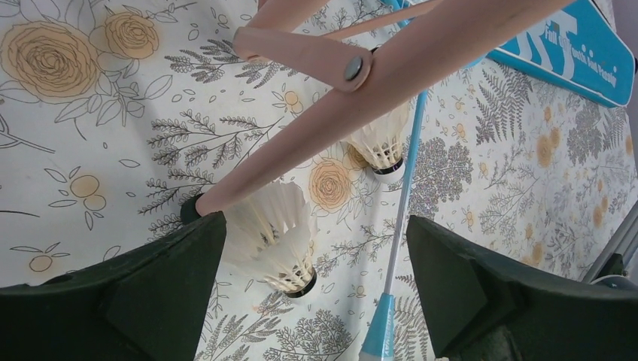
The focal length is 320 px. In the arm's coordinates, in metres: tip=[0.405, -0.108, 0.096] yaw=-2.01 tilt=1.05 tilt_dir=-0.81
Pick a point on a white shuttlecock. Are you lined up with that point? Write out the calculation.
White shuttlecock: at (271, 223)
Going straight down, the gripper lands at: (275, 220)
Offset right in the picture ≈ -0.002 m
Offset up in the picture ≈ -0.002 m
Picture right, in the arm's axes = (cos(yaw), sin(yaw)) = (cos(-2.01), sin(-2.01)) = (-0.425, -0.905)
Picture up, in the arm's axes = (-sin(yaw), cos(yaw)) = (0.905, -0.425)
Move = offset right · picture right + offset up · picture up = -0.002 · (-0.425, -0.905) + (-0.002) · (0.905, -0.425) = (-0.001, 0.003) m
Goal = tip + move = (0.405, -0.108) + (-0.001, 0.003) = (0.404, -0.105) m
Distance to move = √((-0.001)² + 0.003²) = 0.003 m
Lined up (within 0.02 m)? 0.003 < 0.02, so yes
